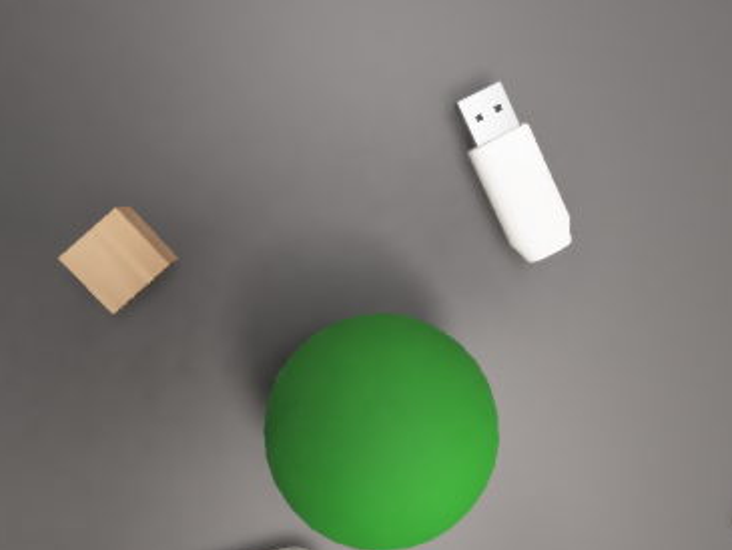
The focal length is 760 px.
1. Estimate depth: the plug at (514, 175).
I'd estimate 0.186 metres.
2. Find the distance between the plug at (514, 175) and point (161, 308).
Around 0.093 metres, point to point.
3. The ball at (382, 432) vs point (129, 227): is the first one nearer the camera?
yes
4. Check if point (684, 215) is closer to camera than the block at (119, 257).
no
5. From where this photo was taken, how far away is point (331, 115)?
Roughly 0.189 metres.
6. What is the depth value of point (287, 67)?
That's 0.187 metres.
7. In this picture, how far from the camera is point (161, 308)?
Roughly 0.189 metres.
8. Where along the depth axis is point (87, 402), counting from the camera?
Approximately 0.189 metres.
